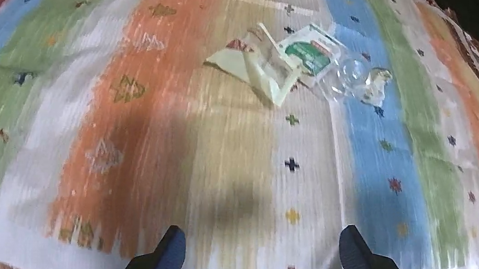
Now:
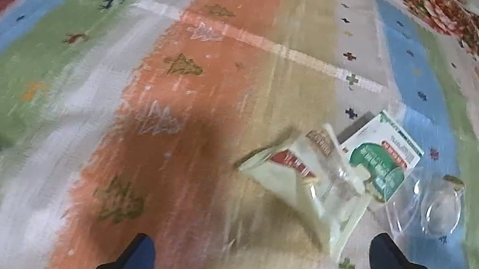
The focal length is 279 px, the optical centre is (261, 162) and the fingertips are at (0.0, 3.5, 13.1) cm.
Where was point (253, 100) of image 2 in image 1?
[213, 25]
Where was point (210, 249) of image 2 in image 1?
[190, 110]
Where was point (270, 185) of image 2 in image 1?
[228, 67]
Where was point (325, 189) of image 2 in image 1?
[262, 60]
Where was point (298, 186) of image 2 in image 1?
[246, 62]
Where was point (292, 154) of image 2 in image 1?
[239, 40]
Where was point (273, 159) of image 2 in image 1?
[227, 46]
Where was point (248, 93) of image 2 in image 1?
[209, 21]
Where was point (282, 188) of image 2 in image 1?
[236, 68]
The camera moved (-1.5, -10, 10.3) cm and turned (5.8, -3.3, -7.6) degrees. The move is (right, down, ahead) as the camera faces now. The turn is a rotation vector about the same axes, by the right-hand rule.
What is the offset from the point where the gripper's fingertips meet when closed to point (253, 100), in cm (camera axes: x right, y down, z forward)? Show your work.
Match in image 1: (213, 25)
Lens distortion: too large to triangulate
Estimated depth ≈ 27.5 cm
Right of the camera ≈ -0.8 cm
Down from the camera ≈ -6.3 cm
Offset = (right, down, depth) - fingertips = (-0.8, -6.3, 27.5) - (0.0, 3.5, 13.1) = (-0.8, -9.8, 14.4) cm
Would closing now pinch that exact spot? no
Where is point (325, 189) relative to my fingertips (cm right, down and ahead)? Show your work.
Match in image 1: (262, 60)
Lens distortion: too large to triangulate
Estimated depth ≈ 20.2 cm
Right of the camera = (x - centre x) × depth / focal length = (325 - 261) × 20.2 / 279 = 4.6 cm
Down from the camera = (y - centre y) × depth / focal length = (189 - 162) × 20.2 / 279 = 2.0 cm
Offset = (right, down, depth) - fingertips = (4.6, 2.0, 20.2) - (0.0, 3.5, 13.1) = (4.6, -1.5, 7.1) cm
Would closing now pinch that exact spot? no
